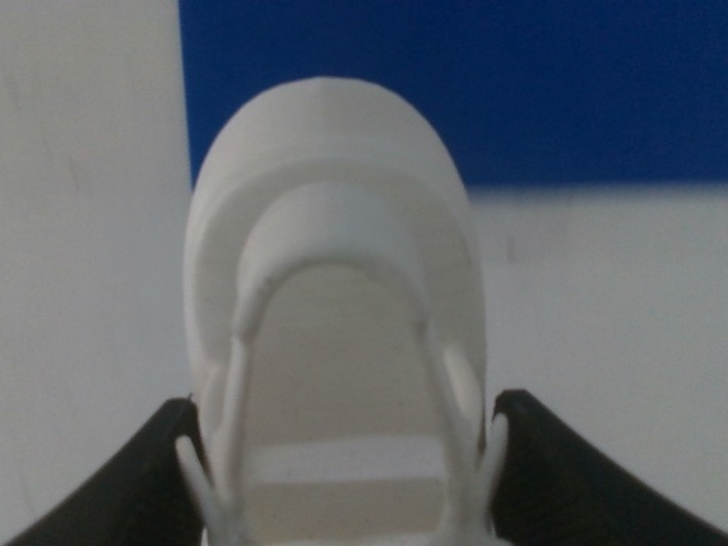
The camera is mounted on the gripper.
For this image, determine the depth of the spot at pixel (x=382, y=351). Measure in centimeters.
10.2 cm
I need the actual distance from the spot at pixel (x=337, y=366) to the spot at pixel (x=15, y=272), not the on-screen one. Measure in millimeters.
142 mm
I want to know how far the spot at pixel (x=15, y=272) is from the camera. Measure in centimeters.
20.0 cm
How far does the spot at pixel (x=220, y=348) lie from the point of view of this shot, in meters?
0.121 m
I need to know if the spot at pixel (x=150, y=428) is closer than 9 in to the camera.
Yep
